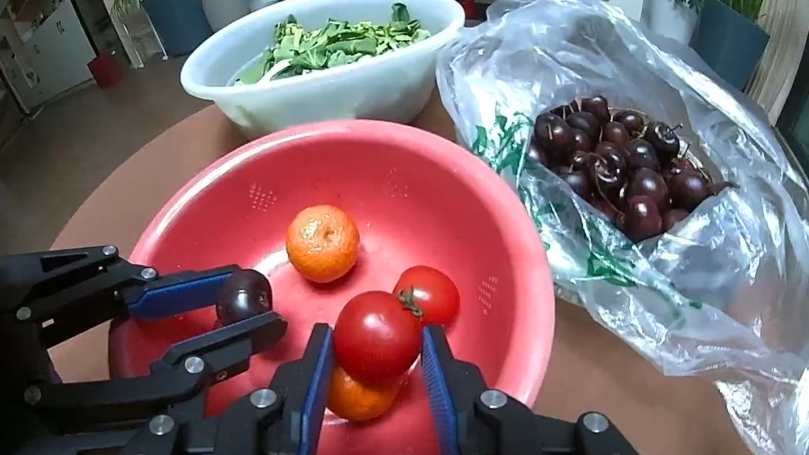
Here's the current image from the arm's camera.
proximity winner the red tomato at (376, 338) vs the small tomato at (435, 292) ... red tomato
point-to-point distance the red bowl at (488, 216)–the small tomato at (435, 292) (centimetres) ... 4.1
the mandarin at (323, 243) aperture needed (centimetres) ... 3.8
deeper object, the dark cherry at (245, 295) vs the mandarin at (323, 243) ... mandarin
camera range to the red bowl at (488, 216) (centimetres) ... 14.0
